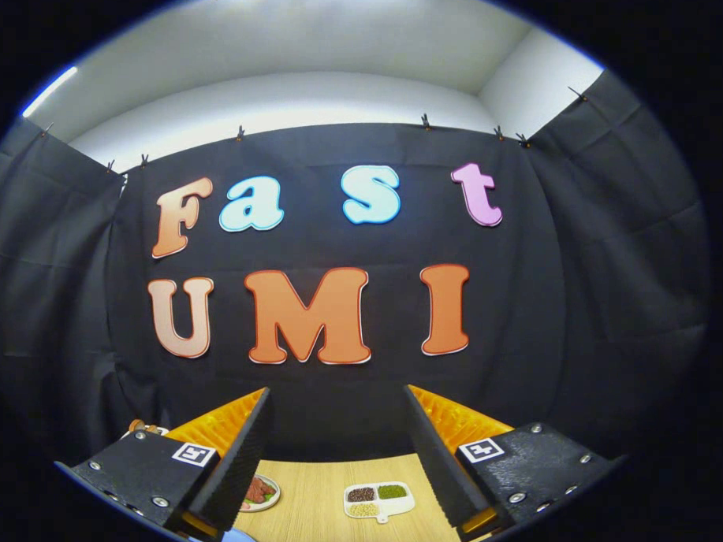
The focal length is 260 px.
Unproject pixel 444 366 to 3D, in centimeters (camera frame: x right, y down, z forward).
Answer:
(24.3, 30.9, 66.8)

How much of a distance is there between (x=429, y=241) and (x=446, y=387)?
0.491m

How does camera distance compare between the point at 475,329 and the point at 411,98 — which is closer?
the point at 475,329

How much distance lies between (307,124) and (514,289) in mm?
993

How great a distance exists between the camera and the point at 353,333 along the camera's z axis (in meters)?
0.674

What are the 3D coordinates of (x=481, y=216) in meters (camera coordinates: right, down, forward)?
(0.385, -0.203, 0.749)

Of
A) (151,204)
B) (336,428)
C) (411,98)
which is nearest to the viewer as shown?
(336,428)

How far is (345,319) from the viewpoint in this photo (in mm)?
680

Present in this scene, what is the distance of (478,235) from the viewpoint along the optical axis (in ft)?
2.428

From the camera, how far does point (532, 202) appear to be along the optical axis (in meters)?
0.757

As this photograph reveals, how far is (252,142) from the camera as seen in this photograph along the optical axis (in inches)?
31.00

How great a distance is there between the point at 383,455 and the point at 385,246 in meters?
0.743

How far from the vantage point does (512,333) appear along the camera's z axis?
0.691 metres

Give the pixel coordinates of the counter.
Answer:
[315, 510]

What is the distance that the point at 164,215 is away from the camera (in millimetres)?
719

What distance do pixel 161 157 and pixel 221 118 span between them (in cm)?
34.0

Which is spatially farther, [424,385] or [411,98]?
[411,98]

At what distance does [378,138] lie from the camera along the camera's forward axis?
79.4 centimetres
